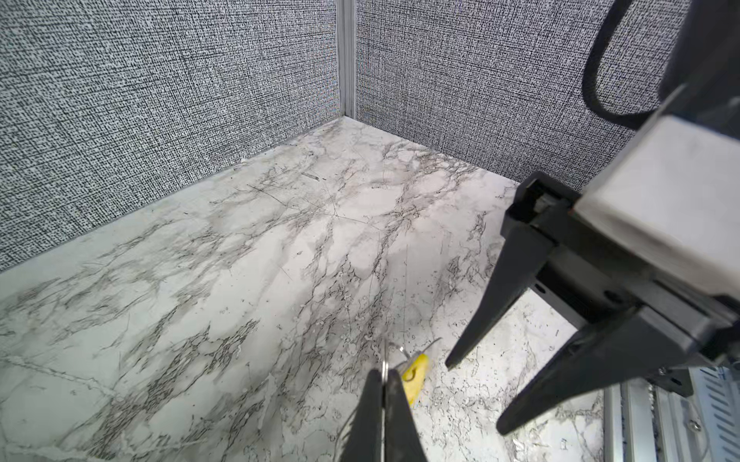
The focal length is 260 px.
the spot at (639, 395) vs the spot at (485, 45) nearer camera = the spot at (639, 395)
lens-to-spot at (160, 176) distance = 0.486 m
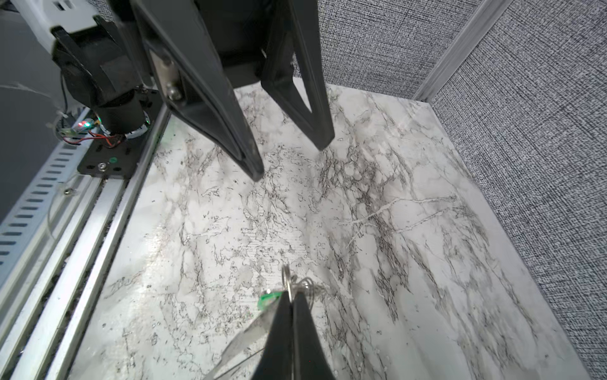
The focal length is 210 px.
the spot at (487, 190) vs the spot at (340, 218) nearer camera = the spot at (340, 218)
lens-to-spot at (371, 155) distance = 0.490 m
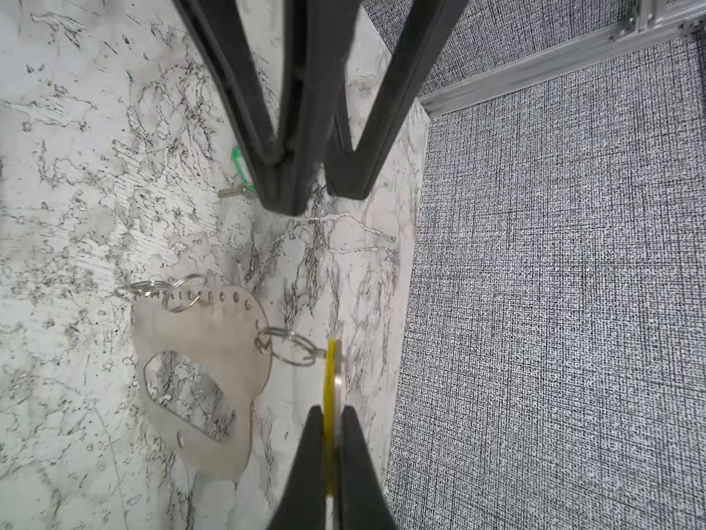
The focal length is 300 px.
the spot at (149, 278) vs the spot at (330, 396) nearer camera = the spot at (330, 396)
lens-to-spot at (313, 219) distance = 0.417 m
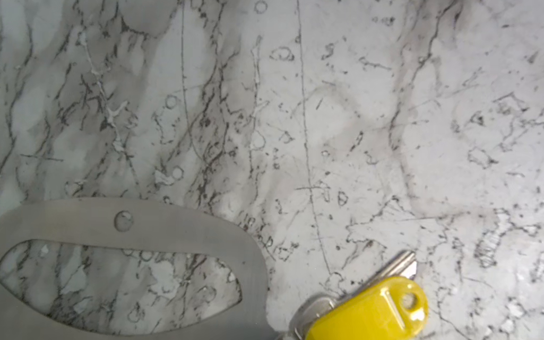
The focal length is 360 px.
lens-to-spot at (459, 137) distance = 0.136 m
